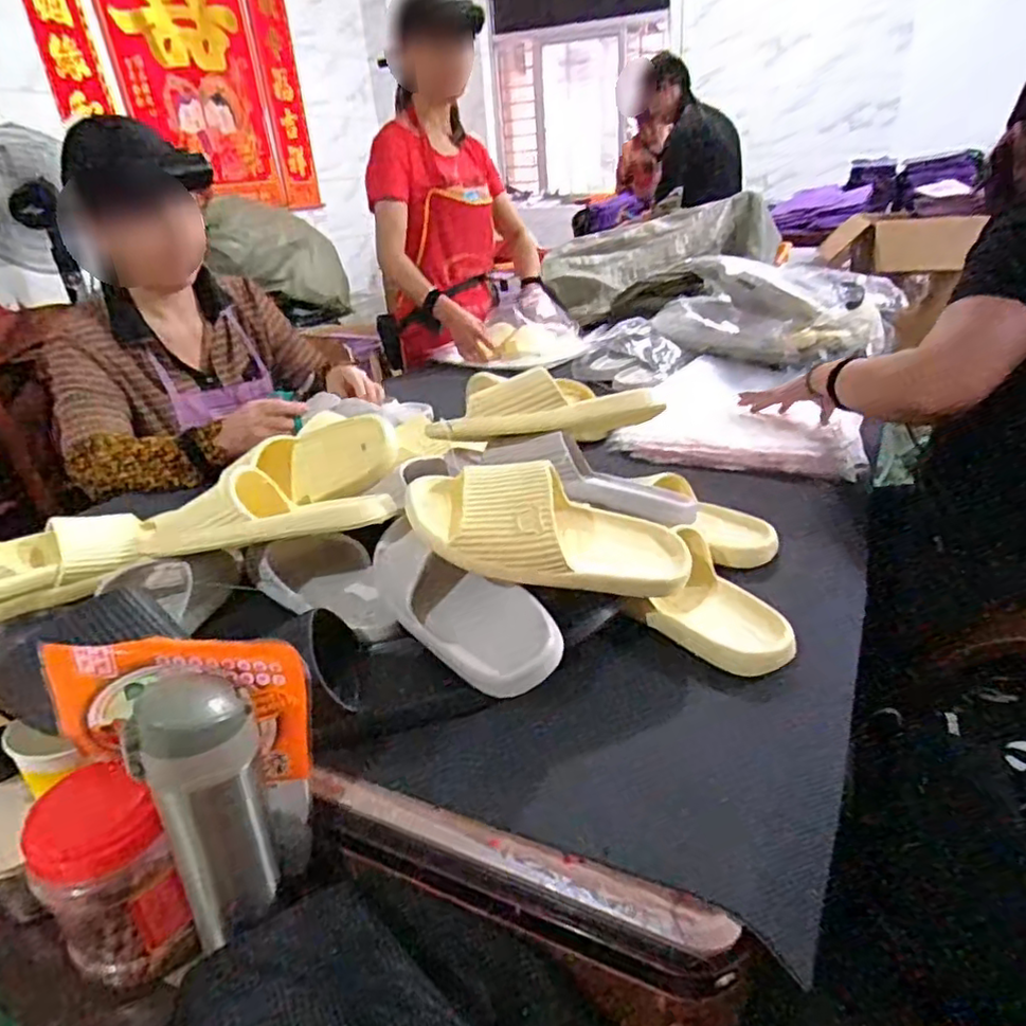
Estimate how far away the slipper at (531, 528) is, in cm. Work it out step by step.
Edge pixels: (404, 512), (687, 545)
Physical size across the view ≈ 24.8 cm
Size in pixels = √((687 − 404)² + (545 − 512)²) = 285 px
Focal length ≈ 670 px
Distance from the camera = focal length × physical size ÷ size in pixels = 670 × 24.8 ÷ 285 = 58.3 cm
